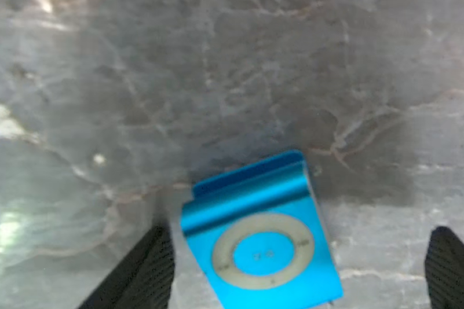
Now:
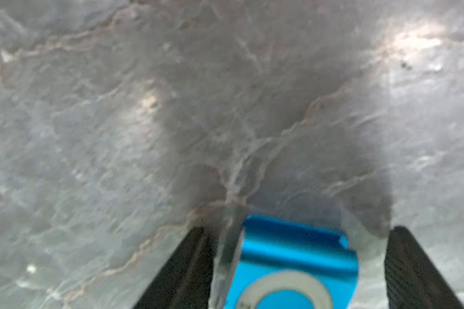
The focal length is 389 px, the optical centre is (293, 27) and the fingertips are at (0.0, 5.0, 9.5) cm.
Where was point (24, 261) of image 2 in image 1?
[95, 149]
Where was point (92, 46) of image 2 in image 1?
out of view
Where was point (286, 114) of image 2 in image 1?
[422, 93]
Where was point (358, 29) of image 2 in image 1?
out of view
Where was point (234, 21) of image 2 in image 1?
out of view
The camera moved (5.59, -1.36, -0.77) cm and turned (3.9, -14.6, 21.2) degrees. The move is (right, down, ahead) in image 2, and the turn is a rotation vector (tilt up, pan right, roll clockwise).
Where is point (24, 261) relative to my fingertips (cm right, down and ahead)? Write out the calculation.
Same point in image 1: (95, 149)
Lens distortion: small
Corrected for the turn = (95, 149) rotated by (-3.9, 14.6, -21.2) degrees = (259, 211)
Disparity in x = 259 - 24 = 235 px
Pixels from centre = 259 - 293 = -34 px
Depth = (focal length * move right - pixels from centre * move ahead) / disparity = (389 * 5.59 - (-34) * (-0.77)) / 235 = (2174.51 - 26.18) / 235 = 2148.33 / 235 = 9.1 cm
Right of the camera ~ -6.3 cm
Down from the camera ~ 5.2 cm
Offset = (right, down, depth) - fingertips = (-6.3, 5.2, 9.1) - (0.0, 5.0, 9.5) = (-6.3, 0.2, -0.4) cm
Between the fingers? no
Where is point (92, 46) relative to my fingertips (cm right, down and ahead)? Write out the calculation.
Same point in image 1: out of view, so can't triangulate
Depth ~ 7.7 cm
Right of the camera = (x - centre x) * depth / focal length = (92 - 293) * 7.7 / 389 = -4.0 cm
Down from the camera = (y - centre y) * depth / focal length = (46 - 27) * 7.7 / 389 = 0.4 cm
Offset = (right, down, depth) - fingertips = (-4.0, 0.4, 7.7) - (0.0, 5.0, 9.5) = (-4.0, -4.6, -1.8) cm
Between the fingers? no
